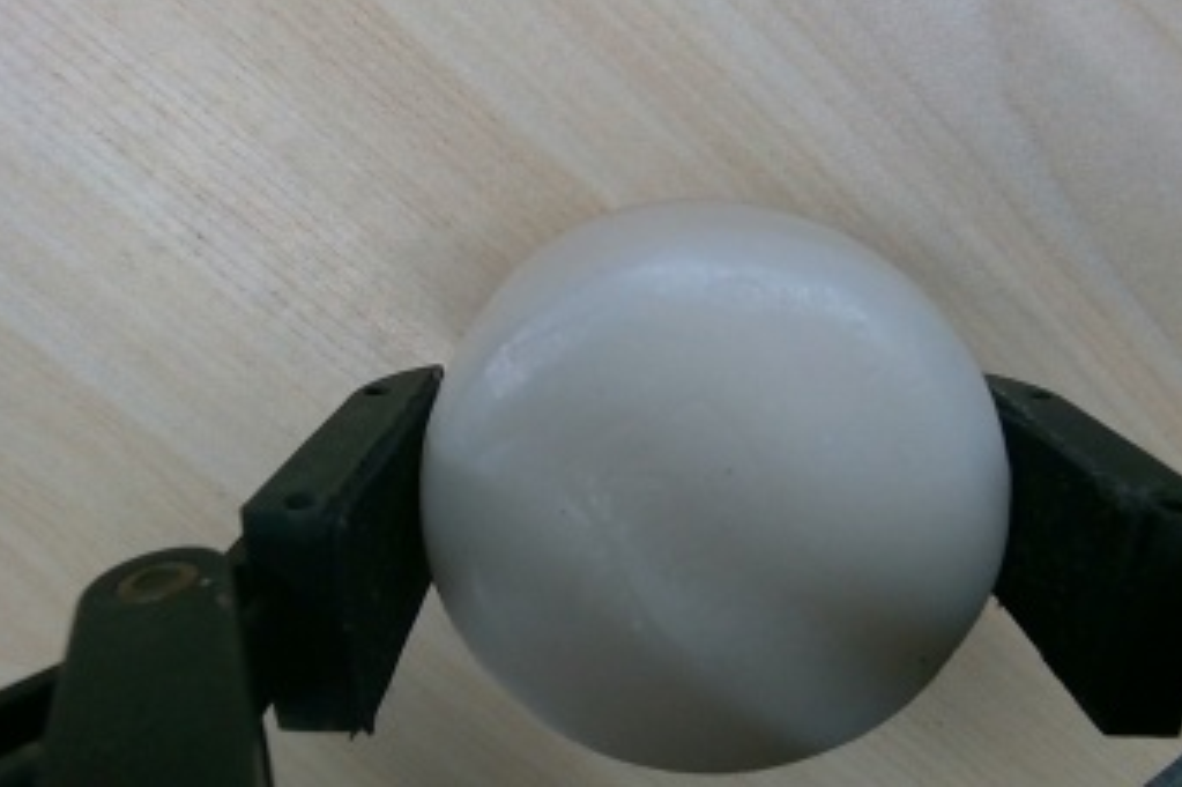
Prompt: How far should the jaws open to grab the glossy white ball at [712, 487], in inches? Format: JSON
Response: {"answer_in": 2.3}

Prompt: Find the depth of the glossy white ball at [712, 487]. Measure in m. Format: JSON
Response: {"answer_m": 0.073}

